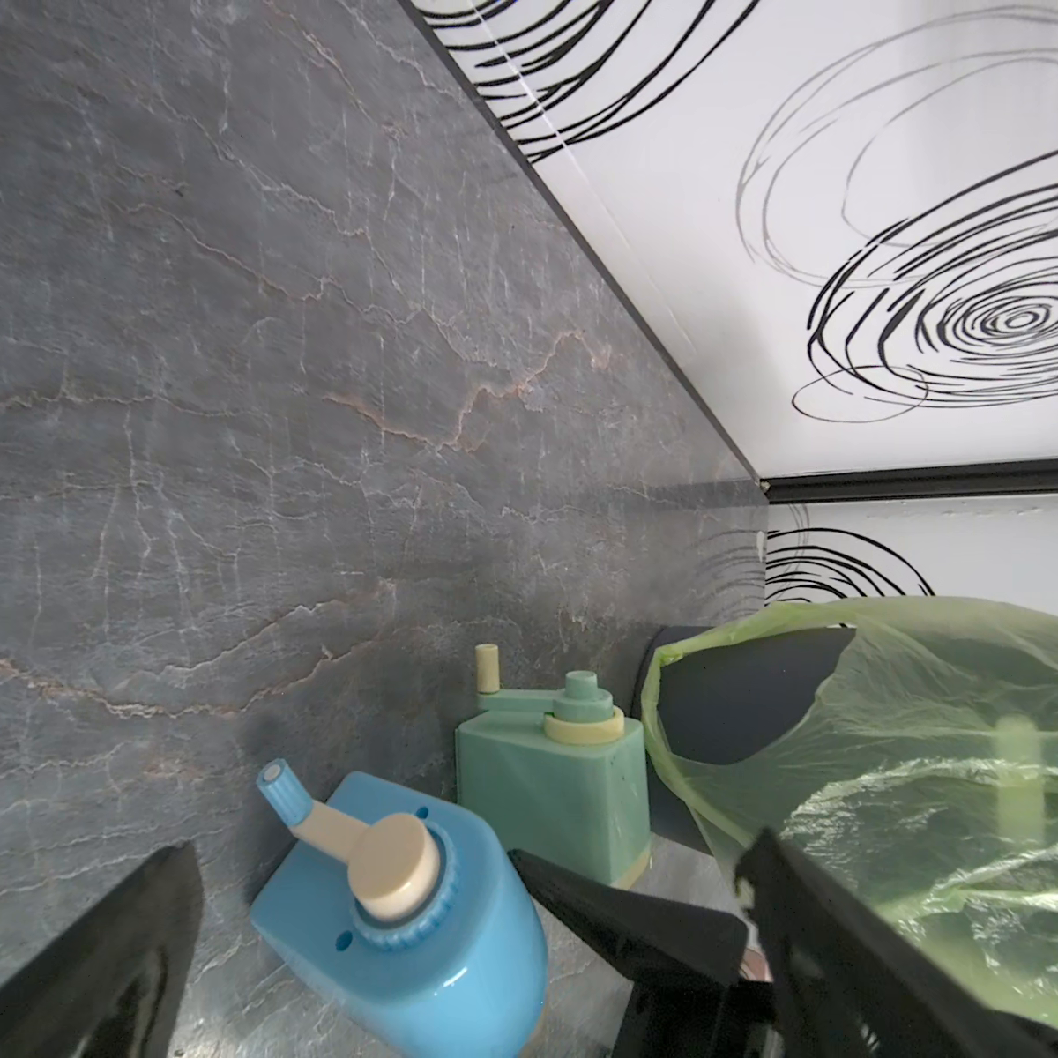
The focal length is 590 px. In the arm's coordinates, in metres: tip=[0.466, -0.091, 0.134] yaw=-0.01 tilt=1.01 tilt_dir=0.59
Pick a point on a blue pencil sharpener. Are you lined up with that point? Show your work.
Blue pencil sharpener: pixel (397, 916)
Where the gripper would land if it went straight down: (127, 729)
Gap right in the image: about 0.041 m
Gap up in the image: about -0.046 m
Image right, in the arm's axes = (cos(yaw), sin(yaw)) = (cos(-0.01), sin(-0.01)) = (1.000, -0.010)
Image up, in the arm's axes = (-sin(yaw), cos(yaw)) = (0.010, 1.000)
Move = gap right * image right + gap up * image up = 0.041 * (1.000, -0.010) + (-0.046) * (0.010, 1.000) = (0.041, -0.046) m
Target = tip + move = (0.466, -0.091) + (0.041, -0.046) = (0.507, -0.137) m
Distance to move = sqrt(0.041^2 + (-0.046)^2) = 0.062 m
Lined up (within 0.02 m)? 0.062 >= 0.02, so no
